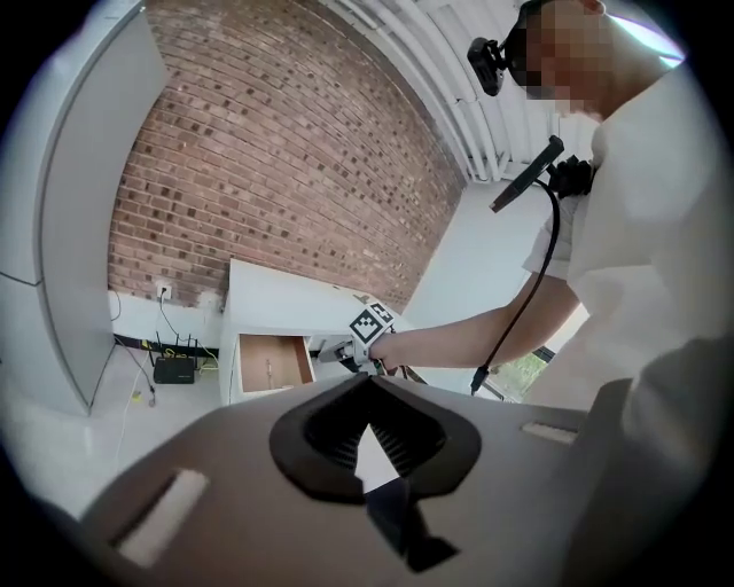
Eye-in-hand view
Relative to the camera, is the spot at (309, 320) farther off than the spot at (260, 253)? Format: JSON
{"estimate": false}
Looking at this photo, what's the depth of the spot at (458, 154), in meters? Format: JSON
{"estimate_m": 1.55}
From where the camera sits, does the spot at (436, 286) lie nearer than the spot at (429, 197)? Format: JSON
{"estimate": false}
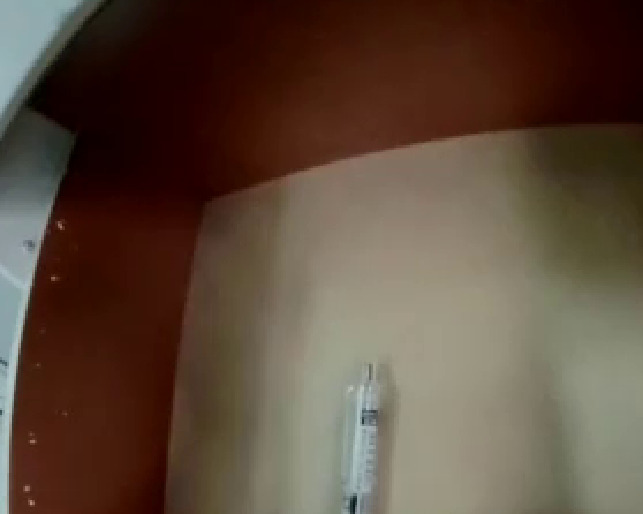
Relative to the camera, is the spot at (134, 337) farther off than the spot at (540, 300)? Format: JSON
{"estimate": true}
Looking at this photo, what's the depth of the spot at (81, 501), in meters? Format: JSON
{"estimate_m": 0.12}
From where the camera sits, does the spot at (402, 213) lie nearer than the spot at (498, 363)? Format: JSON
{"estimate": false}
